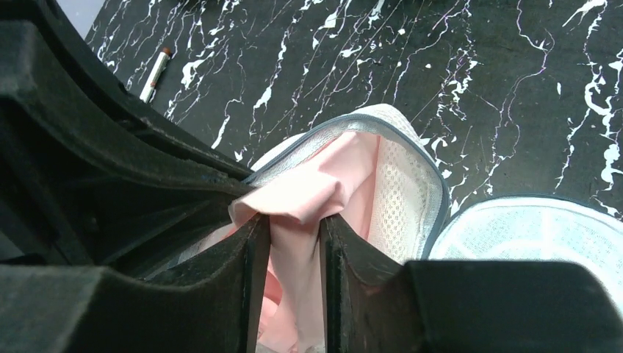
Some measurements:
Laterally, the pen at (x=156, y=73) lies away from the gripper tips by 18.9 cm left.
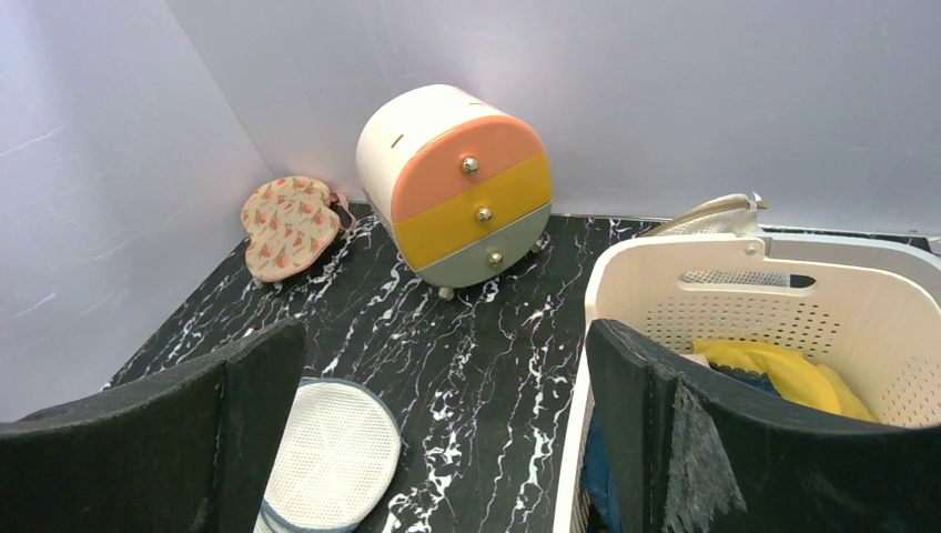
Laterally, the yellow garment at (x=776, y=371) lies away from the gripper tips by 30.7 cm right.
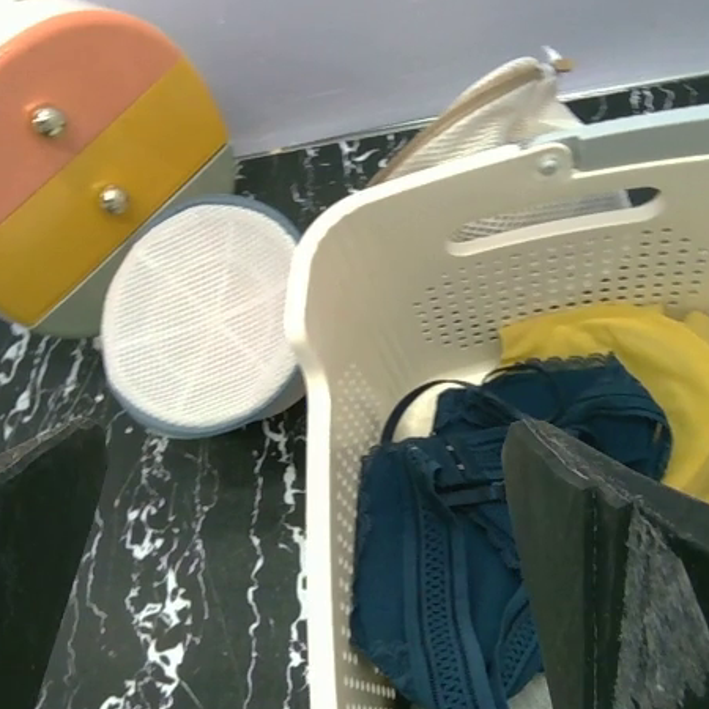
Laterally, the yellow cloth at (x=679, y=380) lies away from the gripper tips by 20.9 cm right.
